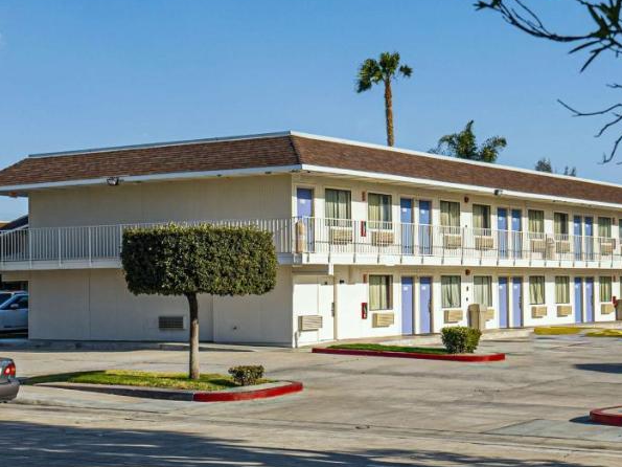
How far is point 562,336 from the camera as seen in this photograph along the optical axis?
149 feet

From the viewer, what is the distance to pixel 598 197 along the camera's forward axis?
55.2 metres

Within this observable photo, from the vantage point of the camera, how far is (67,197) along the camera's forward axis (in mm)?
46631

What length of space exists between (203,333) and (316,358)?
8747mm

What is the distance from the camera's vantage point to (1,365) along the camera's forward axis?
22.0 meters

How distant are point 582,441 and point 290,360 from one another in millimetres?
16993

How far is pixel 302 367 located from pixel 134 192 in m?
15.2

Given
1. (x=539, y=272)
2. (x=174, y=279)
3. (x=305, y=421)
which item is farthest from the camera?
(x=539, y=272)

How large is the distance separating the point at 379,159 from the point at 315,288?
600 cm

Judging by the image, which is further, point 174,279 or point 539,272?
point 539,272

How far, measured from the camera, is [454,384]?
26.9 metres

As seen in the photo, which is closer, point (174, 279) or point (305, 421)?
point (305, 421)

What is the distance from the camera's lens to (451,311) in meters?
47.6

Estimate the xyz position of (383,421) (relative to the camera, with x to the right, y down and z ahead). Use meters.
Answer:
(1.34, 3.47, 20.83)

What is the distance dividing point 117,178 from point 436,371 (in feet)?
57.6

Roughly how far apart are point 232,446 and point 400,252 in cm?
2633

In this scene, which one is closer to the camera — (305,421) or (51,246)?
(305,421)

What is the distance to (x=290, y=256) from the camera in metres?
38.9

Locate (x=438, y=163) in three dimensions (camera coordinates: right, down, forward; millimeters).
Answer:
(5381, -2927, 47540)

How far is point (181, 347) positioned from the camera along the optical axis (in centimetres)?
3954

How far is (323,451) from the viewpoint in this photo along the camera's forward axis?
16752mm

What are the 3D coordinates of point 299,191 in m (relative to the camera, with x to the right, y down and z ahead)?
(-0.39, -1.51, 40.78)

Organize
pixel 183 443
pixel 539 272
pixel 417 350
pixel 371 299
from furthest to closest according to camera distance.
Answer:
pixel 539 272 → pixel 371 299 → pixel 417 350 → pixel 183 443
